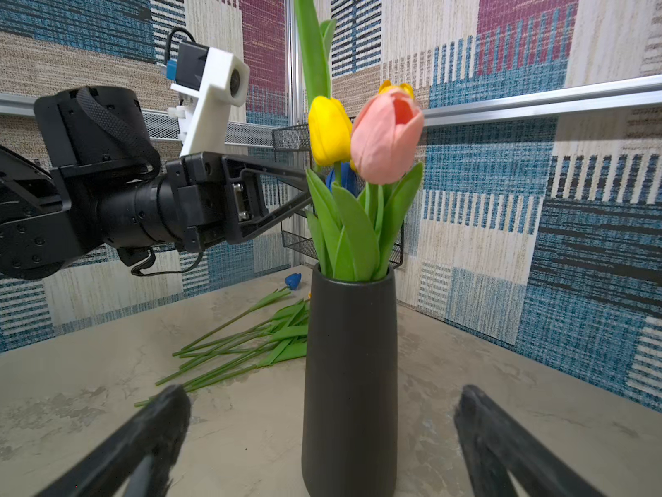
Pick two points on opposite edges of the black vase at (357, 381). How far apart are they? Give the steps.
Actual span ≈ 8.0 cm
Edges: (305, 381), (397, 382)
Span in pixels = √((397 − 305)² + (382 − 381)²) = 92 px
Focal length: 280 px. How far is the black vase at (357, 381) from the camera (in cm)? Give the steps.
Depth = focal length × actual span ÷ span in pixels = 280 × 8.0 ÷ 92 = 24.3 cm
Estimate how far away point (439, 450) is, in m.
0.32
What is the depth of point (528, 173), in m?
0.47
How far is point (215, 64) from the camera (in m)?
0.21
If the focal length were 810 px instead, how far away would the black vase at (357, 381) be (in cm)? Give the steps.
Depth = focal length × actual span ÷ span in pixels = 810 × 8.0 ÷ 92 = 70.4 cm
